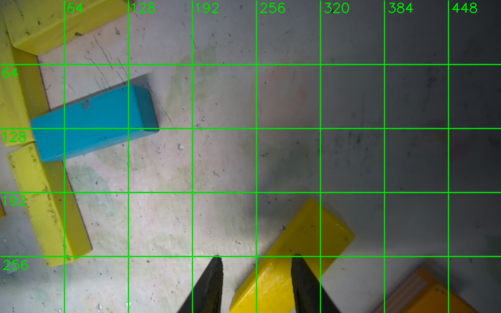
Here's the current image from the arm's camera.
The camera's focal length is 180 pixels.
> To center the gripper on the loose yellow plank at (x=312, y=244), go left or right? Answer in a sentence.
It's right for the loose yellow plank at (x=312, y=244).
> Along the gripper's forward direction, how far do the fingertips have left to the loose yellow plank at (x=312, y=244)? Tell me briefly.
Still 0.013m.
